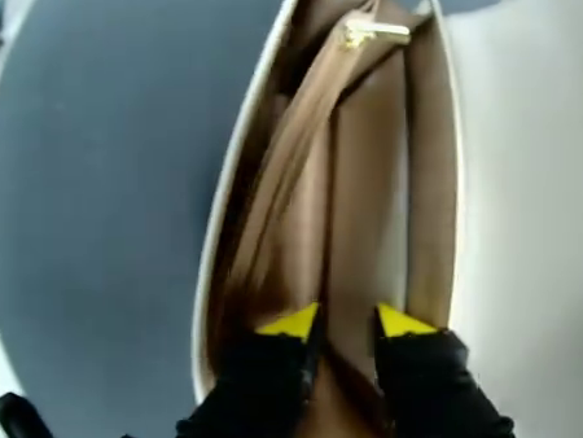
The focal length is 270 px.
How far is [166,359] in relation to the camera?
0.172 meters

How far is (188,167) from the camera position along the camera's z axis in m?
0.175

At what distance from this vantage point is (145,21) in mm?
161

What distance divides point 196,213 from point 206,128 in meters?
0.057

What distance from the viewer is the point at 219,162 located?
17.9 centimetres

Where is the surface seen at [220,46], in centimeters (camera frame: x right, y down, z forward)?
(-6.0, -12.8, 17.5)

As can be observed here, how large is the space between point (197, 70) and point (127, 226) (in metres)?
0.118

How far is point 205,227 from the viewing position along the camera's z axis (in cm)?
17.8

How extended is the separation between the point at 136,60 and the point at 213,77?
2.71 inches

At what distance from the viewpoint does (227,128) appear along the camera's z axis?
7.06 inches

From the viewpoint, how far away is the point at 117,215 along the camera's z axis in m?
0.165

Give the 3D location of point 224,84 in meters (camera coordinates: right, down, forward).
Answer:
(-0.051, -0.094, 0.178)

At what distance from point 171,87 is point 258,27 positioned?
0.269 ft

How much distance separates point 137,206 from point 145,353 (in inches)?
4.16

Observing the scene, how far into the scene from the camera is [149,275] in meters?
0.170

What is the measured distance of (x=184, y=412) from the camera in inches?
6.81

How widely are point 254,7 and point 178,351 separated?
0.891 ft

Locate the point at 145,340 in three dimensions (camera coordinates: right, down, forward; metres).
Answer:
(-0.111, 0.088, 0.169)
